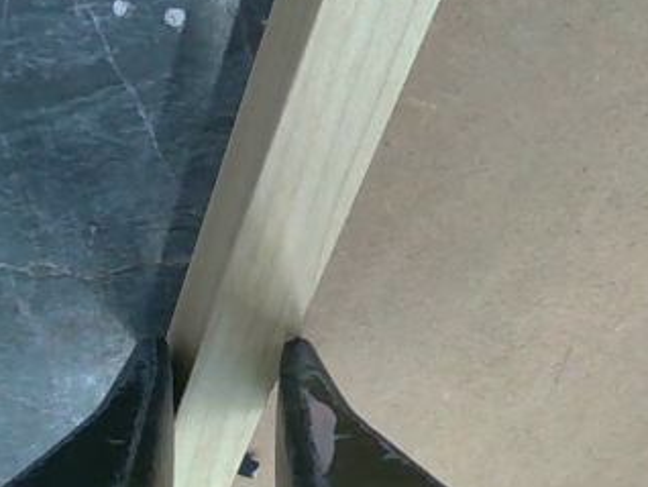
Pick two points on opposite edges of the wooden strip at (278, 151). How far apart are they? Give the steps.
True size ≈ 2.0 cm
Endpoints: (232, 132), (358, 186)
Size in the image = √((358 - 232)² + (186 - 132)²) = 137 px
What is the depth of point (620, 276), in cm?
16.0
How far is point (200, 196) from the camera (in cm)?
13.6
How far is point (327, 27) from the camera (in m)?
0.111
